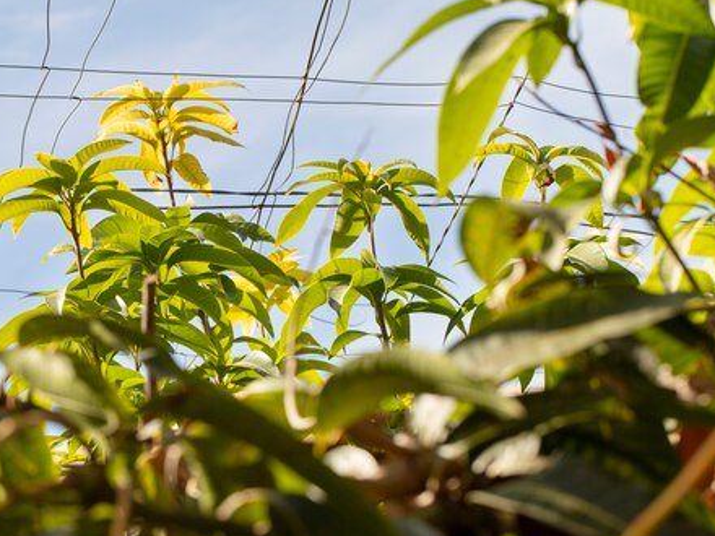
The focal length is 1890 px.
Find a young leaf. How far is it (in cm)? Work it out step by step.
Location: (561, 328)
Edge pixels: (454, 359), (688, 298)
Span in the image = sqrt((688 - 454)**2 + (359 - 298)**2) = 242 px
Real span ~ 16.7 cm
Distance = focal length * real span / span in the image = 1890 * 16.7 / 242 = 130.4 cm
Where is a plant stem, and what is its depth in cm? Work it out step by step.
Location: (150, 327)
Edge pixels: (148, 276), (150, 398)
Span in the image = sqrt((150 - 148)**2 + (398 - 276)**2) = 122 px
Real span ~ 10.9 cm
Distance = focal length * real span / span in the image = 1890 * 10.9 / 122 = 168.9 cm
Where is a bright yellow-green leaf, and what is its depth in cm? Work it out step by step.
Location: (400, 379)
Edge pixels: (324, 389), (515, 400)
Span in the image = sqrt((515 - 324)**2 + (400 - 389)**2) = 191 px
Real span ~ 13.3 cm
Distance = focal length * real span / span in the image = 1890 * 13.3 / 191 = 131.6 cm
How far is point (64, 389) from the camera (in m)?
1.373
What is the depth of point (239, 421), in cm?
130.9
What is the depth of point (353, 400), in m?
1.333
